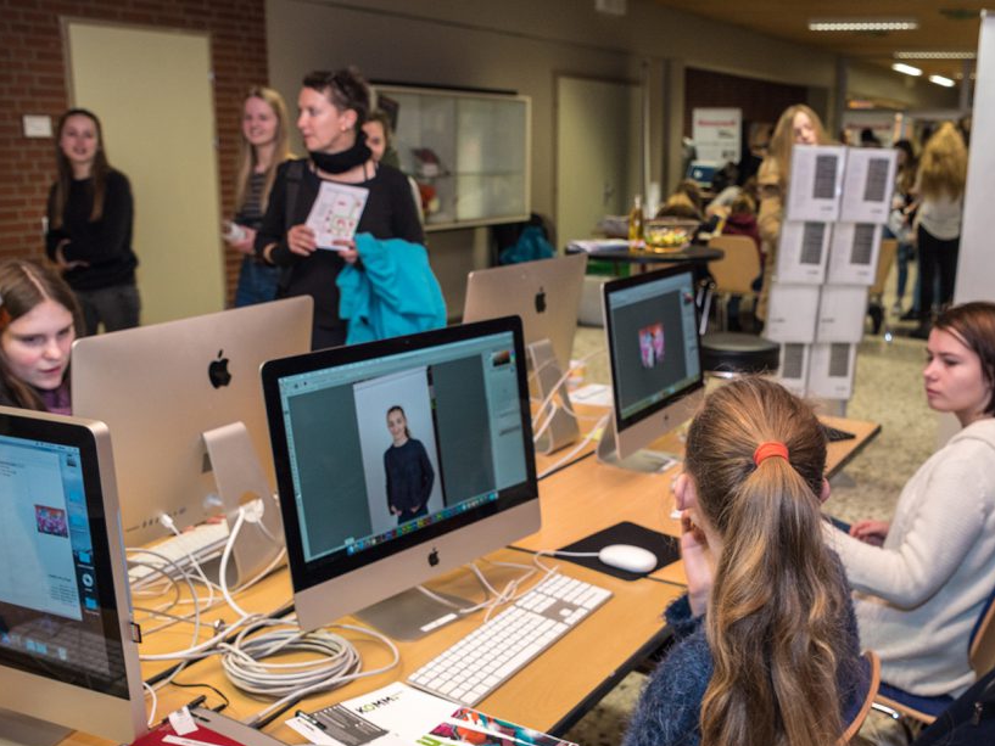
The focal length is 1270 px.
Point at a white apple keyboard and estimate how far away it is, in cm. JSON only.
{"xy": [509, 640], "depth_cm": 199.1}
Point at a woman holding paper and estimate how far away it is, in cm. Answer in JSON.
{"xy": [330, 203], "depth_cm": 355.7}
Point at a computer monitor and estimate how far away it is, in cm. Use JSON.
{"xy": [400, 467], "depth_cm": 196.8}
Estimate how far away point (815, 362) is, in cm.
505.8
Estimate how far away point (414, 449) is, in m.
1.988
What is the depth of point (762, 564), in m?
1.547
